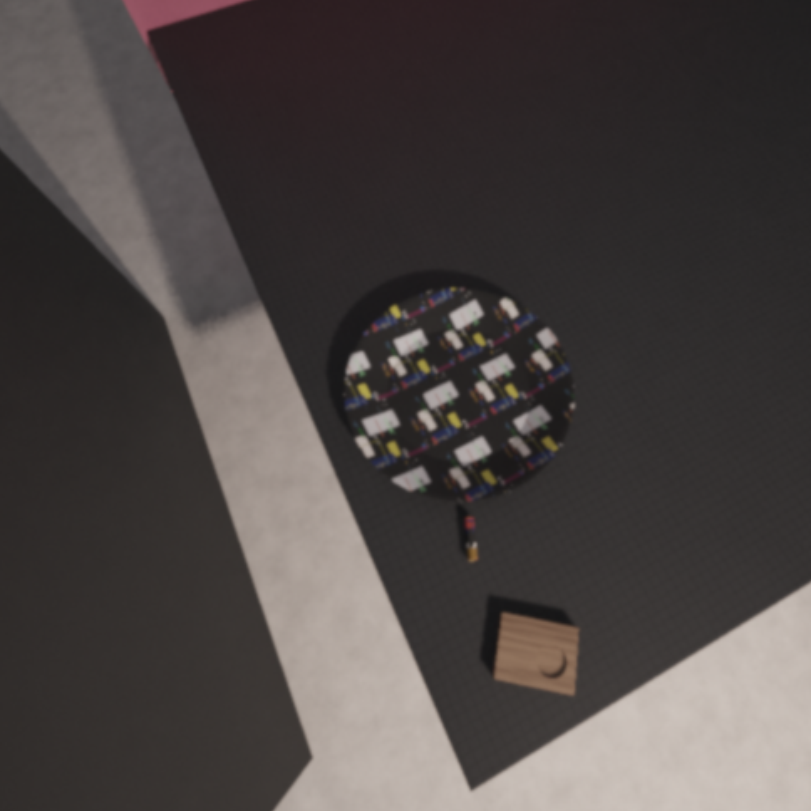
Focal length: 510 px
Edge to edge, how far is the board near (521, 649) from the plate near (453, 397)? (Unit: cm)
11.3 cm.
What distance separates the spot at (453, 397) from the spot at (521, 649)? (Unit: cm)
27.7 cm.
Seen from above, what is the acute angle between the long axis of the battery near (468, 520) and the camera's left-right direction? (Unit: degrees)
87 degrees.
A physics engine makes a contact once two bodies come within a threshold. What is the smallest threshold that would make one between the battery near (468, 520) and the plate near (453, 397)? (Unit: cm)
2.0 cm.
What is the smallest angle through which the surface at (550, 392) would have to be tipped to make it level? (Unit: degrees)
21 degrees.
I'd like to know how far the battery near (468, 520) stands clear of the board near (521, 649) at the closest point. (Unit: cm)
5.6 cm.
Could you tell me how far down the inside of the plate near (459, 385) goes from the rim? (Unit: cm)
1.8 cm.
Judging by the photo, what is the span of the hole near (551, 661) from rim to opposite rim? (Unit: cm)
3.0 cm.
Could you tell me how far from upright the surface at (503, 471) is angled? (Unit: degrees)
69 degrees.
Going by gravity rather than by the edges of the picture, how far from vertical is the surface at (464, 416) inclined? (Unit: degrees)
90 degrees.
